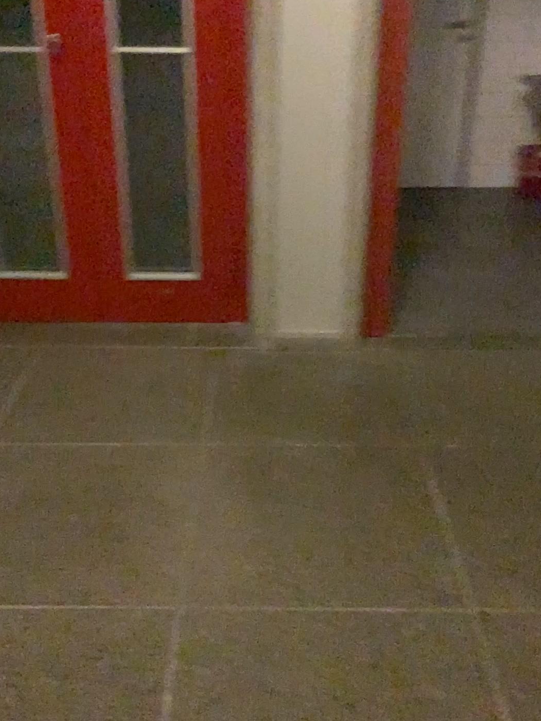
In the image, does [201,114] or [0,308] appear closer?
[201,114]

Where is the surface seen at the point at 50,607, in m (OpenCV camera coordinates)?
(-0.50, 0.56, 1.92)

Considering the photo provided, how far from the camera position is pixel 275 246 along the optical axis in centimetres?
299

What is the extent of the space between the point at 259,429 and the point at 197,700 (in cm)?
105

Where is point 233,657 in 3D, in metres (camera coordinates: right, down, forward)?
(-0.08, 0.63, 1.80)

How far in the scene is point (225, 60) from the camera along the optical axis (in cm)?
289

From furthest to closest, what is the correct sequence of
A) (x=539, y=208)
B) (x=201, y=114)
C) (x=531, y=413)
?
(x=539, y=208) > (x=201, y=114) > (x=531, y=413)

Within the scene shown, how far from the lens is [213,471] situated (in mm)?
2418

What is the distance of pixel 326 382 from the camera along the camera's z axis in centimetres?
290

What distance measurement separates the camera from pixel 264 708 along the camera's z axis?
1.68 metres

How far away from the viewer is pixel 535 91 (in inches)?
175

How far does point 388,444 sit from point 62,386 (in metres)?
1.13

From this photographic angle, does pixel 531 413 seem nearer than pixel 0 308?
Yes

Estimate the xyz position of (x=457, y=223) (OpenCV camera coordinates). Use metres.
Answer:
(1.05, -0.77, 4.59)

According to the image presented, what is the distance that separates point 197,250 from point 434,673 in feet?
6.43

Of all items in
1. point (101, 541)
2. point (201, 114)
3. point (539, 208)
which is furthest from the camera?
point (539, 208)

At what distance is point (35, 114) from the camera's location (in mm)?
3015

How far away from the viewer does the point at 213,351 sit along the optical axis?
3.10 m

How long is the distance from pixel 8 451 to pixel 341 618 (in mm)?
1157

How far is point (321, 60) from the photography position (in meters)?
2.70

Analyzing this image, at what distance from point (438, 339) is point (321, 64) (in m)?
1.14

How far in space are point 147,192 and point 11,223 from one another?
22.1 inches

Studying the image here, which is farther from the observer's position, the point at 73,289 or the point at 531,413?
the point at 73,289
